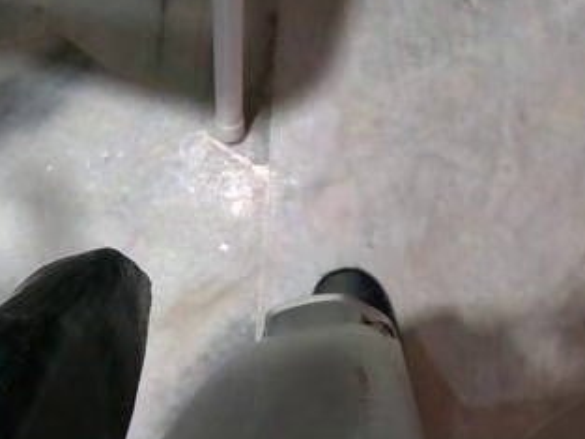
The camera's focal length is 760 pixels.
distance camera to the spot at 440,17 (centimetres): 60
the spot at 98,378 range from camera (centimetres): 8
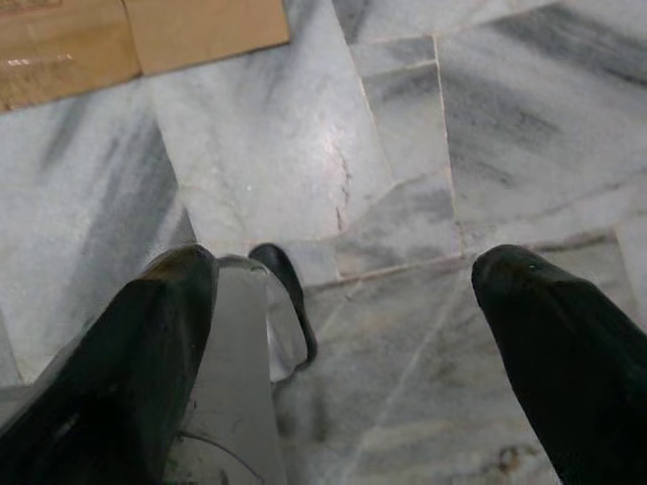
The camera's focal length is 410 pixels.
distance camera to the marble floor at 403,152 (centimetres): 63
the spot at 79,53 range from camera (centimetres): 60
